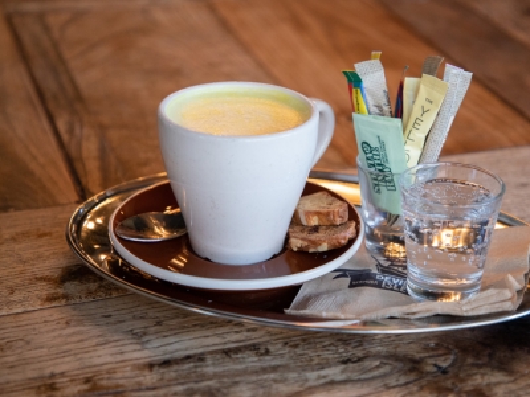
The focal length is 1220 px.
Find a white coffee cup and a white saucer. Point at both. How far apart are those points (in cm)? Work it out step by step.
White coffee cup: at (240, 174), depth ≈ 67.1 cm
White saucer: at (217, 274), depth ≈ 69.2 cm
Offset in the image plane ≈ 5.8 cm
Depth offset = 69.2 − 67.1 = 2.1 cm
Total distance = √(offset in the image plane² + depth offset²) = √(5.8² + 2.1²) = 6.2 cm
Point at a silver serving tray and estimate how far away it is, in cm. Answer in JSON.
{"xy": [273, 301], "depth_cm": 68.8}
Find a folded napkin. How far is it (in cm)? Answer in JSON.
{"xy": [391, 295], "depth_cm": 68.9}
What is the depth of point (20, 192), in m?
0.862
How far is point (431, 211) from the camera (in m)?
0.671
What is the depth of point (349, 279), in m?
0.708
